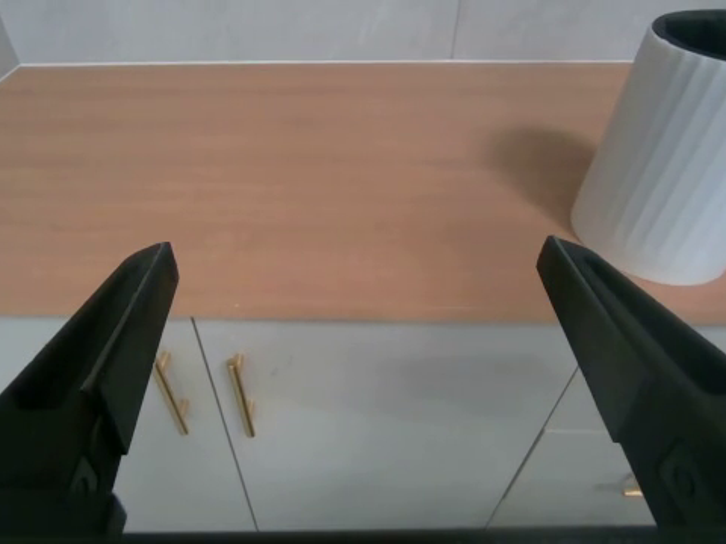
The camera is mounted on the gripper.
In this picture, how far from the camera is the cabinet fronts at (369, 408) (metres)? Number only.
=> 0.597
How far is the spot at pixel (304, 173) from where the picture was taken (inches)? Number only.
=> 24.0
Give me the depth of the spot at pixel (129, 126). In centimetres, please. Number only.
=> 69.5
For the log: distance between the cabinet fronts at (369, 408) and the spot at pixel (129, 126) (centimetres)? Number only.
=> 52.5
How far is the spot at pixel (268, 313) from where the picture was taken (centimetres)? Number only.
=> 44.1
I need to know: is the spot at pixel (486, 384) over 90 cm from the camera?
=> No.
